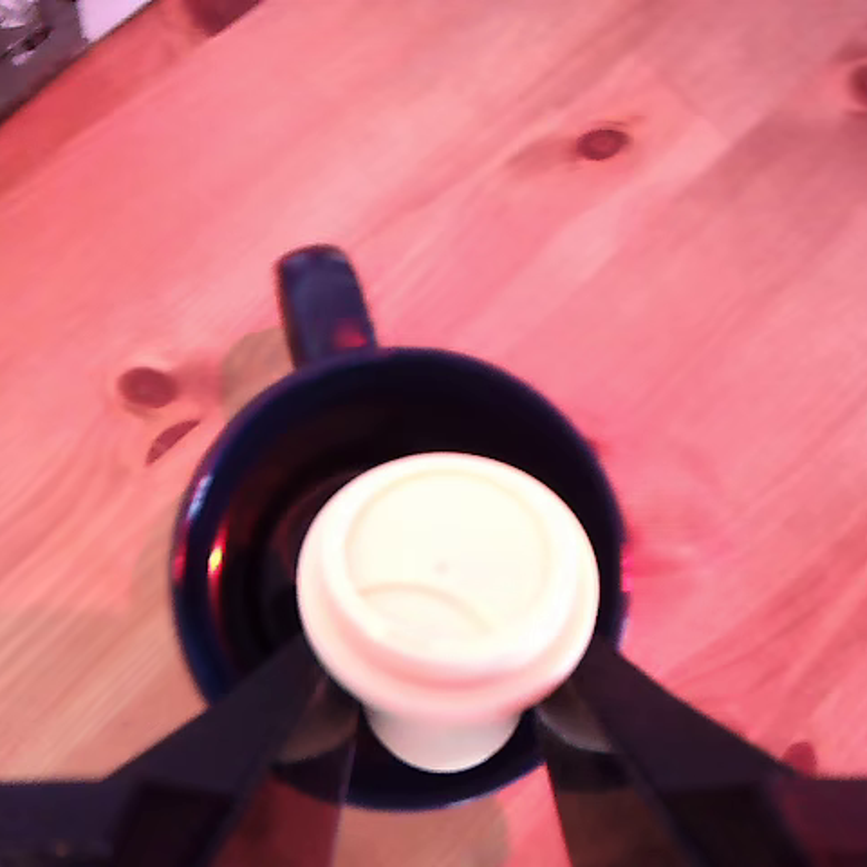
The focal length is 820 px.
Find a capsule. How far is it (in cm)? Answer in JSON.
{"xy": [450, 582], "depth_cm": 9.4}
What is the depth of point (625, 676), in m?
0.100
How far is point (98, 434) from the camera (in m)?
0.237
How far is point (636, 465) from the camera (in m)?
0.252
